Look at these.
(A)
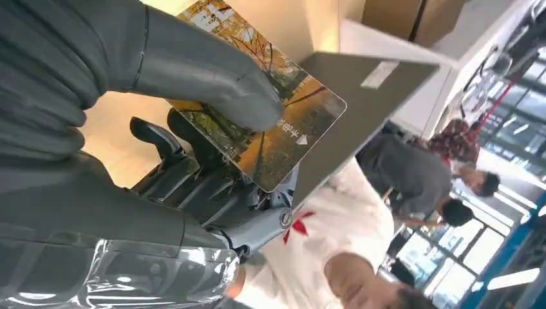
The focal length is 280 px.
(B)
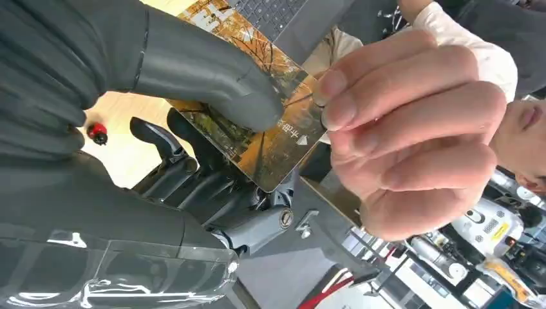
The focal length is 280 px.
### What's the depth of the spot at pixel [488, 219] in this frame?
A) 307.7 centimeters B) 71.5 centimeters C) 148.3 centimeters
C)

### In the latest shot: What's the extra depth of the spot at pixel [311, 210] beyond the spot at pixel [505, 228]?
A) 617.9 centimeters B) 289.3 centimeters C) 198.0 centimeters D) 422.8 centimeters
C)

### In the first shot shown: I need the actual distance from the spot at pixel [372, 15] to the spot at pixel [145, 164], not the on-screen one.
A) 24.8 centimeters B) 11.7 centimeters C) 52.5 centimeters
C)

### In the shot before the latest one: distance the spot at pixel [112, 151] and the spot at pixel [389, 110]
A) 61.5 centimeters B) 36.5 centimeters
B)

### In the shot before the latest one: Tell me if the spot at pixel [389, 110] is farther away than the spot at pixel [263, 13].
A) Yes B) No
B)

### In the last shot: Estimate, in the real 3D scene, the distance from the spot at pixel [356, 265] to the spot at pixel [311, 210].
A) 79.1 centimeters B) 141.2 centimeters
A)

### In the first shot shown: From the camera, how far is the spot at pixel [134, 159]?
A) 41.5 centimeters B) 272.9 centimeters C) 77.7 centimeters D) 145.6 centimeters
A)

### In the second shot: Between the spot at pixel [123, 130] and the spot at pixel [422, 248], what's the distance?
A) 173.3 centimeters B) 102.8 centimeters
A)

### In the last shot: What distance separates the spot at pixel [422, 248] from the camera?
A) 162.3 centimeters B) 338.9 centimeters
A)

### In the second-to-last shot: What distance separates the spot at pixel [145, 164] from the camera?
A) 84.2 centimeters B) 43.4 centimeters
B)

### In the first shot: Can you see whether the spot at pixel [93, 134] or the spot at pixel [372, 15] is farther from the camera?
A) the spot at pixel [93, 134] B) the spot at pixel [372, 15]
B)

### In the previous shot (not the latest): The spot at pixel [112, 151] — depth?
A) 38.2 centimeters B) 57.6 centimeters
A)

